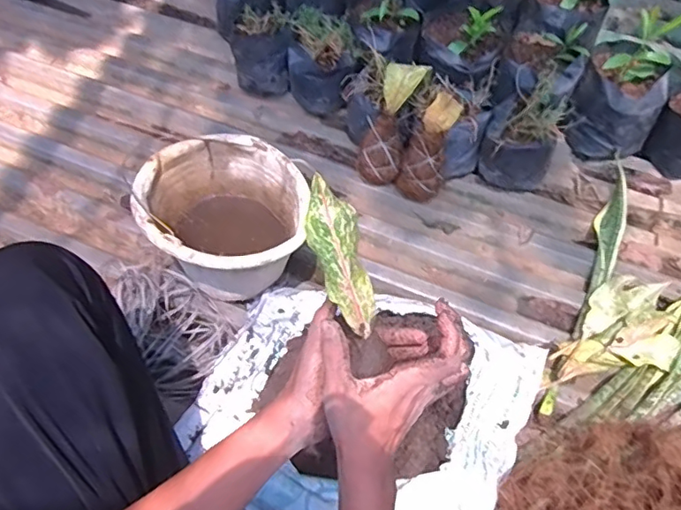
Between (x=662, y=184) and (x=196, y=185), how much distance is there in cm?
82.6

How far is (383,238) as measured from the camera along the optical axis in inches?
36.69

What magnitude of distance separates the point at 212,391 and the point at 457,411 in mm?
330

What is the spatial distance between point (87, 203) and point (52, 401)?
56.8 cm

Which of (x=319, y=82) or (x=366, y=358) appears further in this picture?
(x=319, y=82)

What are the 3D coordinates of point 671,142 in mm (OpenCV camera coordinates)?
(592, -201, 979)

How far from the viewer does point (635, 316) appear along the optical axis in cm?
82.5

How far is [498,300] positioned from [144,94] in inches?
31.01

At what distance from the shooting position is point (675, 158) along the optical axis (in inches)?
38.66

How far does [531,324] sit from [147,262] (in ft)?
2.000

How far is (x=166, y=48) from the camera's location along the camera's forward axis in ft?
3.901

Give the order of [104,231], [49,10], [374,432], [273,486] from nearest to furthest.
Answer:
1. [374,432]
2. [273,486]
3. [104,231]
4. [49,10]

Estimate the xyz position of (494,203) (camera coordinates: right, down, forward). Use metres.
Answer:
(0.274, -0.092, 0.977)

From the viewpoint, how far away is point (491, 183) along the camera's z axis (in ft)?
3.219

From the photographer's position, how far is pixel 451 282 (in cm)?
90.7

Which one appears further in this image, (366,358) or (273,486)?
(273,486)

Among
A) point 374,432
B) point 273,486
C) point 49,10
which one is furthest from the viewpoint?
point 49,10

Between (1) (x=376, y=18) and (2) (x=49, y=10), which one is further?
(2) (x=49, y=10)

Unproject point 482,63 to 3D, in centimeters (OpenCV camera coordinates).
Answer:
(25.3, -34.1, 97.4)

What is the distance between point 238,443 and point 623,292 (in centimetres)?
69.5

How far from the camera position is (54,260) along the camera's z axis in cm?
47.6

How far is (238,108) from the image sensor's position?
3.534 ft

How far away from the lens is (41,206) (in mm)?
968
